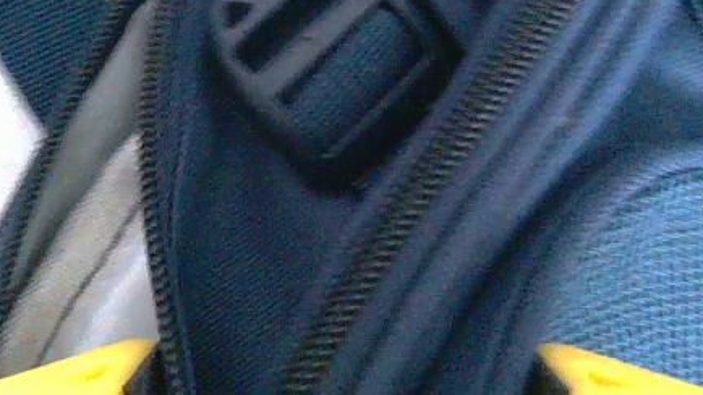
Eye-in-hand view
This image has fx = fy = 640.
Based on the wrist camera, what up or down move of the end effector aligns it with the black buckle at (311, 59), in centimeters?
Answer: Up 4.0 cm.
Say the depth of the black buckle at (311, 59). In centimeters, please.
Answer: 9.9 cm.
